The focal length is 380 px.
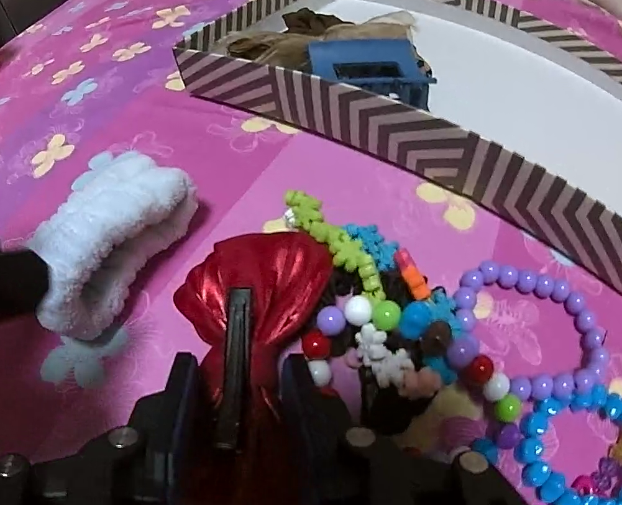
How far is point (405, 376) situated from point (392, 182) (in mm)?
99

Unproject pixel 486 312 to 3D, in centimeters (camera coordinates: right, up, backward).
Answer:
(7.1, -2.3, -13.9)

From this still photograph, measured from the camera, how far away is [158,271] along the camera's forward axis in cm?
15.4

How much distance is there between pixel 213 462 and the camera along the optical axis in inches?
3.61

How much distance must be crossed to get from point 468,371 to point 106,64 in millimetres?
363

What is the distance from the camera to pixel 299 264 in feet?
0.436

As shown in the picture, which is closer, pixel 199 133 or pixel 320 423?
pixel 320 423

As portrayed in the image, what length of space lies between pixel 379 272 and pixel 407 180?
69 millimetres

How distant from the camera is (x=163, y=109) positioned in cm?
22.7

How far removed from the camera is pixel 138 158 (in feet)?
0.504

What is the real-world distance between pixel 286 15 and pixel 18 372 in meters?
0.294

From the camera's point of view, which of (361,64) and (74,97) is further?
(74,97)

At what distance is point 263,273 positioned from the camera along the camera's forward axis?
0.427 feet

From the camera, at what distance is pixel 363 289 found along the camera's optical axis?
128 millimetres

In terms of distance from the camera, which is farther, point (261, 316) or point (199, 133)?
point (199, 133)

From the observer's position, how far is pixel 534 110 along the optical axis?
21.2 cm

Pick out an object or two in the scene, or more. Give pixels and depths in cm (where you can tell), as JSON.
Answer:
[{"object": "fluffy white scrunchie", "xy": [110, 240], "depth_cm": 12.2}, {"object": "beaded bracelets", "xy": [557, 371]}, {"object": "chevron-striped cardboard box", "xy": [439, 141], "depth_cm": 15.4}, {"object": "pink flowered bedcover", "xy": [104, 104], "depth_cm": 24.1}, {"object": "shiny red fabric bow", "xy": [265, 284], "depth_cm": 12.8}]

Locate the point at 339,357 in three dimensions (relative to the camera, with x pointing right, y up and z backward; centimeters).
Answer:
(1.1, -3.6, -13.0)
